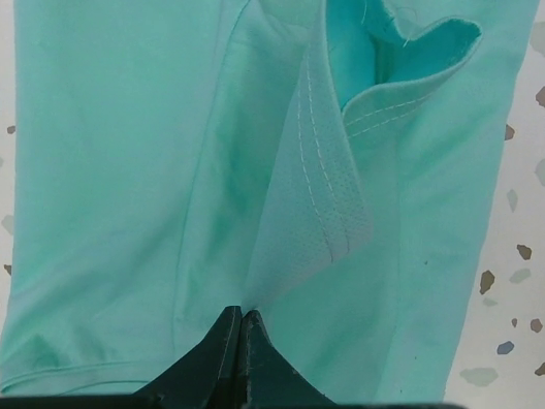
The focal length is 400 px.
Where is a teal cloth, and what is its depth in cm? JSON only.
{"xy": [284, 159], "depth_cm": 14.4}
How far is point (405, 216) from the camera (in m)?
0.212
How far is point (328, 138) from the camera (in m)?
0.138
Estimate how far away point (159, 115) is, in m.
0.205
